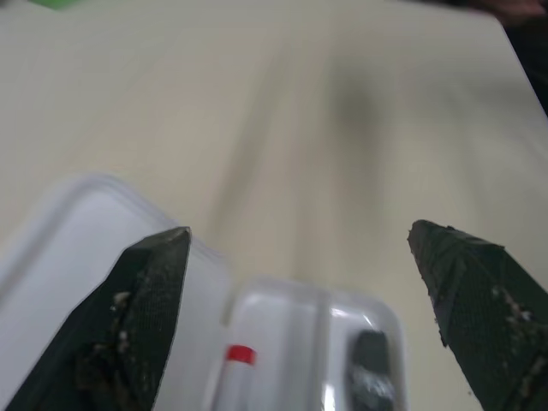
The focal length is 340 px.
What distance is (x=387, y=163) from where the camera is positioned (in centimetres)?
29.3

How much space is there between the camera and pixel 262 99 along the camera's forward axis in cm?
34.4

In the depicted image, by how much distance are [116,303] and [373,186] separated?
0.239 m

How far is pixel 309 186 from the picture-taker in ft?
0.873

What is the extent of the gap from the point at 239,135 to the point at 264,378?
0.202 meters

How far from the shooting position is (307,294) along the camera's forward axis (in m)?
0.204

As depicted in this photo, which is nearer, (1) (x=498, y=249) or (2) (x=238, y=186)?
(1) (x=498, y=249)

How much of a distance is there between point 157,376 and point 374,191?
22.7cm

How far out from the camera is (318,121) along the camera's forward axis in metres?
0.325

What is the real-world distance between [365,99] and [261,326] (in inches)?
10.62

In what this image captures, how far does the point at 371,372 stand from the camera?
0.582ft

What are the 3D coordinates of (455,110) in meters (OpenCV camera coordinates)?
(0.194, -0.107, 0.363)

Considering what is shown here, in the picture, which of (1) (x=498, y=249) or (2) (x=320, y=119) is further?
(2) (x=320, y=119)

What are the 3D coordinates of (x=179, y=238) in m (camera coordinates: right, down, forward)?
(-0.027, 0.008, 0.095)

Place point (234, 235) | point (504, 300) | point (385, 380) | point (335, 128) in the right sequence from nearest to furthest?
point (504, 300) → point (385, 380) → point (234, 235) → point (335, 128)

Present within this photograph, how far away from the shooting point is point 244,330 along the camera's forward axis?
184 mm

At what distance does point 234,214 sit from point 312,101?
0.565 feet

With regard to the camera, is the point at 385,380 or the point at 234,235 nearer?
the point at 385,380

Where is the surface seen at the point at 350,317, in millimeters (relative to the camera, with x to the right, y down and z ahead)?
(44, 63, 197)

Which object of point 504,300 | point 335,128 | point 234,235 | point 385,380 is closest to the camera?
point 504,300

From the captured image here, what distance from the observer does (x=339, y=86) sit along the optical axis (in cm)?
37.2

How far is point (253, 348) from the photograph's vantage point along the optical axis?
17.8 centimetres

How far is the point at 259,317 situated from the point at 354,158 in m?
0.165
